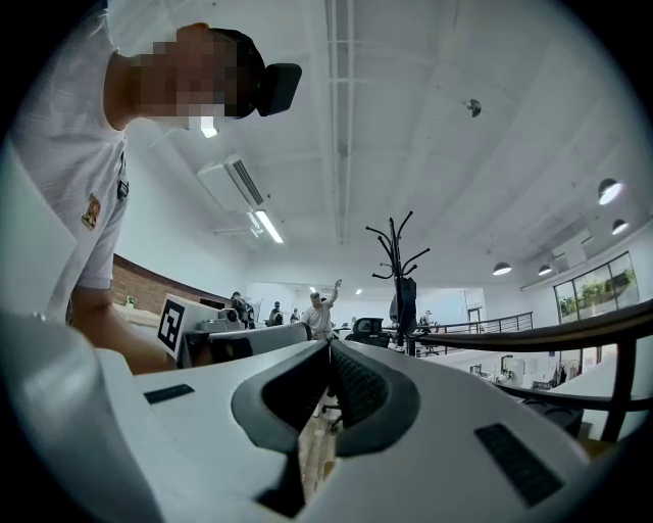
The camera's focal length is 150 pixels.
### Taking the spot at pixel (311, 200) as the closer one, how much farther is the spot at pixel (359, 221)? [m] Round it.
0.7 m

